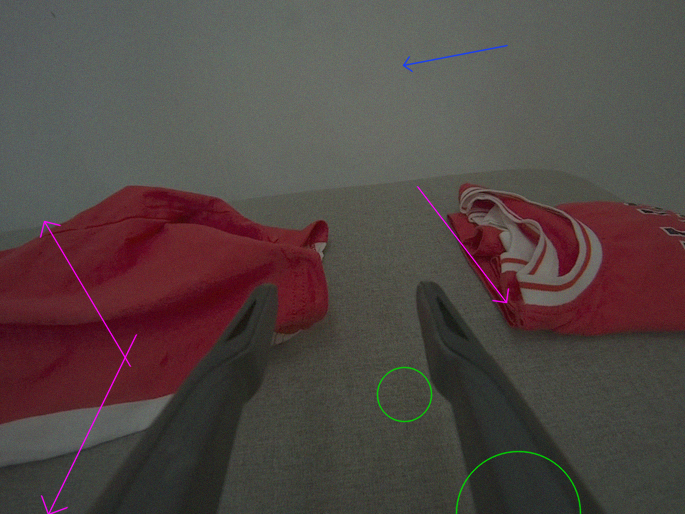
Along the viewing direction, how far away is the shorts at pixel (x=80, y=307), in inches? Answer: 8.0
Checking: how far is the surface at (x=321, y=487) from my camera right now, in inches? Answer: 6.0
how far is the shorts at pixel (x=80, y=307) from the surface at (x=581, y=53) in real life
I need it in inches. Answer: 29.2
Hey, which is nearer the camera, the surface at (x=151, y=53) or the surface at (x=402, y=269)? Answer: surface at (x=402, y=269)
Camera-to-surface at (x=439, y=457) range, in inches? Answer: 6.2
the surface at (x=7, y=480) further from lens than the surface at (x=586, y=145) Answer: No
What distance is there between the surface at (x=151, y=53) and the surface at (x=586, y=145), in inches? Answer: 29.4
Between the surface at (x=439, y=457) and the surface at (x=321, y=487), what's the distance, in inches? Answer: 2.3
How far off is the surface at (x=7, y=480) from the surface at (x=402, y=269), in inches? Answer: 10.4
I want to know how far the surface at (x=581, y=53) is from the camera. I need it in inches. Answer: 22.2
